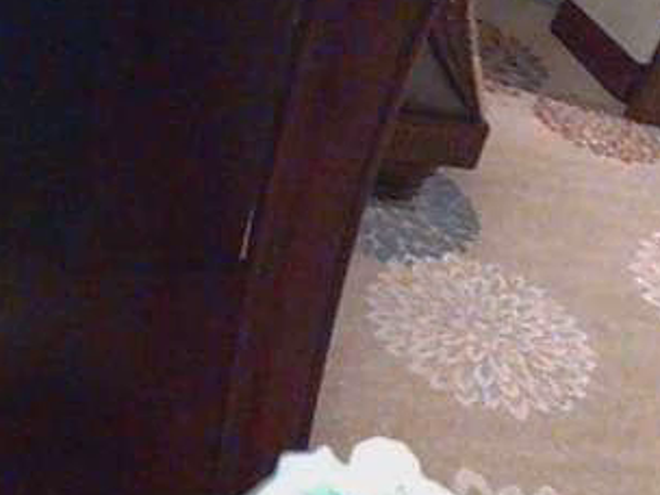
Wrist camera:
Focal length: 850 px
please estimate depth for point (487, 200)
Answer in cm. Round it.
145 cm

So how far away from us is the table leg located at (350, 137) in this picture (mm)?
519 mm

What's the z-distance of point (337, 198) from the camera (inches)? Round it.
21 in

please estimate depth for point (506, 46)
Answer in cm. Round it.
210 cm

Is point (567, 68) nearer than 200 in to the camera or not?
Yes

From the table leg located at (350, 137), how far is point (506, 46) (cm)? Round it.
169 cm

